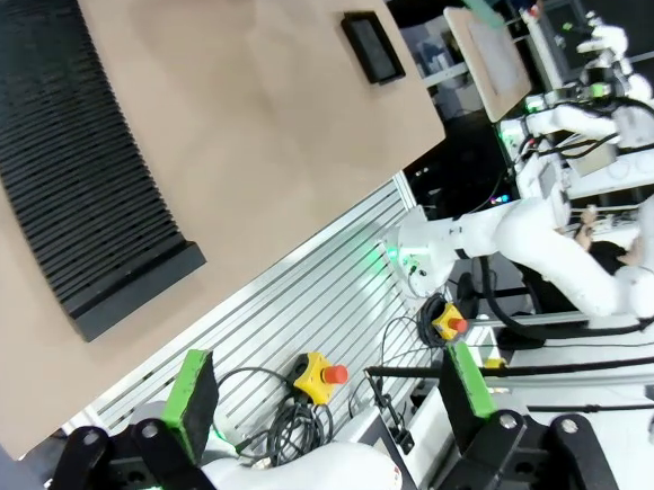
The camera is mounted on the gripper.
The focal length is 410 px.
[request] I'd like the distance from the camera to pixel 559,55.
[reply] Roughly 374.1 centimetres.
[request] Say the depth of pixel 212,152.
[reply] Roughly 57.6 centimetres.
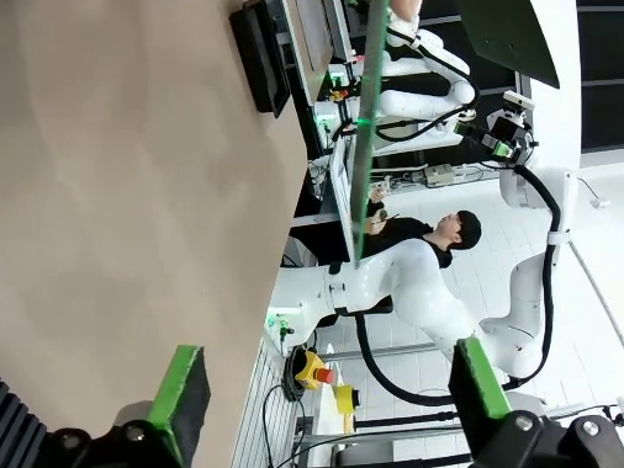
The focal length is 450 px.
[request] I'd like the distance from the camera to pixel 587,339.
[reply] Roughly 285.8 centimetres.
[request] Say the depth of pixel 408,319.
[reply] Roughly 88.3 centimetres.
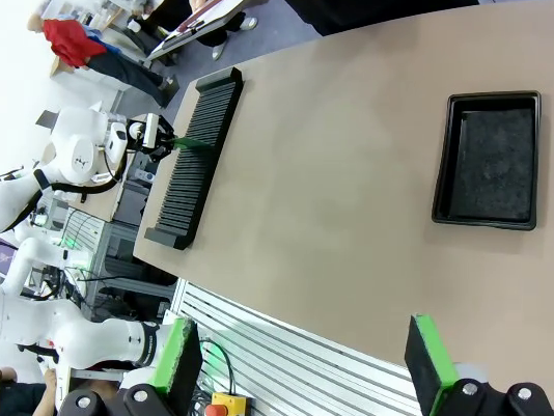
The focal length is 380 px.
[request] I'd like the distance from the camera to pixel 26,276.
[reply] Roughly 154.0 centimetres.
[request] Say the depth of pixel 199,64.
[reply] Roughly 356.6 centimetres.
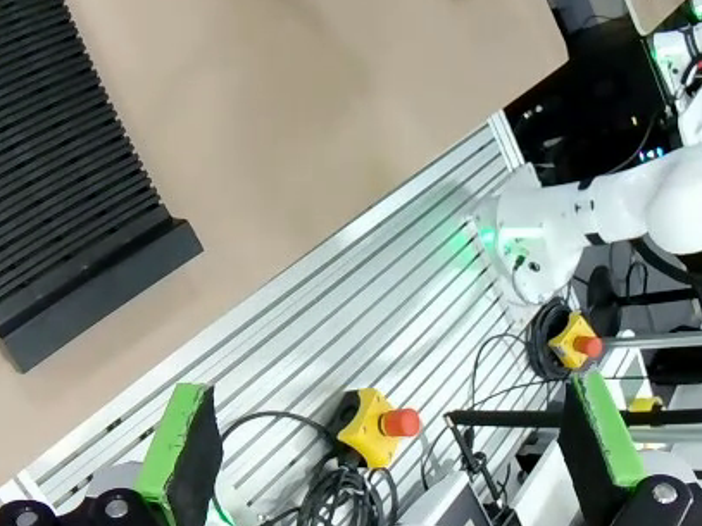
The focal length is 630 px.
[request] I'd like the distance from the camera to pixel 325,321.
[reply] Roughly 82.4 centimetres.
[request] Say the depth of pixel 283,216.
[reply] Roughly 61.7 centimetres.
